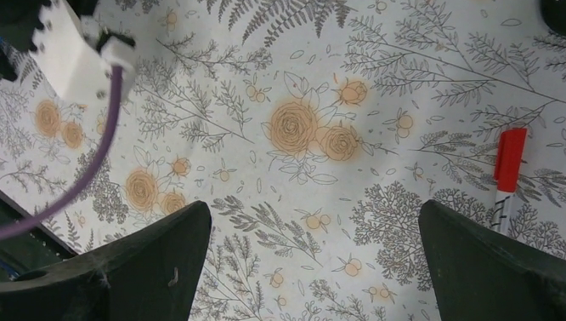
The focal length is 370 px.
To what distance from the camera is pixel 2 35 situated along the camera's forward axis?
299 millimetres

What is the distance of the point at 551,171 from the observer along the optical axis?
0.724 ft

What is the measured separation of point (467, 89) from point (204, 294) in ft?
0.930

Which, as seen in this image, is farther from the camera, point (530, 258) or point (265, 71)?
point (265, 71)

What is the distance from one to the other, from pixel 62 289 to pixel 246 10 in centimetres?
28.1

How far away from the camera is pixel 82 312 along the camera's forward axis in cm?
7.3

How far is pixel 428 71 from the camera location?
250 mm

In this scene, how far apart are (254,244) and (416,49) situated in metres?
0.203

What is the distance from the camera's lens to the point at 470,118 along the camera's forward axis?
240 millimetres

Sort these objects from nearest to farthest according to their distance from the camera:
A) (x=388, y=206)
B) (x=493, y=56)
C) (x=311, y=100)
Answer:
(x=493, y=56)
(x=388, y=206)
(x=311, y=100)

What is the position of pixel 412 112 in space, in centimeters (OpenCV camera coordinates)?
(9.3, -3.4, 25.6)

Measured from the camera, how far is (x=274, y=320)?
1.039 ft

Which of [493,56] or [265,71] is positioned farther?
[265,71]

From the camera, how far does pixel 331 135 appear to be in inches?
11.16

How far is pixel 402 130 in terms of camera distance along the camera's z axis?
260mm

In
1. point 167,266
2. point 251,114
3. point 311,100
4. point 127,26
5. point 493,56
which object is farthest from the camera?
point 127,26

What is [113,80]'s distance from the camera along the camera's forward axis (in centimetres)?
28.4

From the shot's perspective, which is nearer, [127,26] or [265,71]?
[265,71]

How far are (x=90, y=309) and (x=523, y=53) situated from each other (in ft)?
0.863

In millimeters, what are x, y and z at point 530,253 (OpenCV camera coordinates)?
(62, 23, 85)

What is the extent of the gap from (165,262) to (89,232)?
13.56 inches

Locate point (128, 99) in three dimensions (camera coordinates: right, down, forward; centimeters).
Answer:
(-14.8, -5.9, 36.9)
